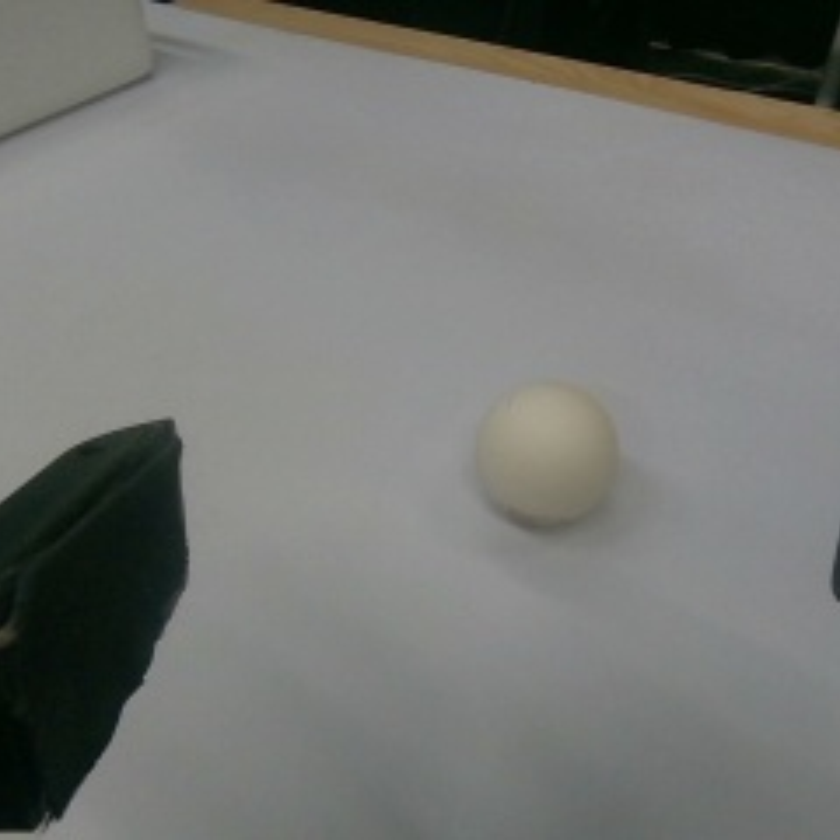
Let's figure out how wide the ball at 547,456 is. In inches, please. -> 1.5 inches
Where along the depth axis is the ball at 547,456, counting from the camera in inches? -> 7.8 inches
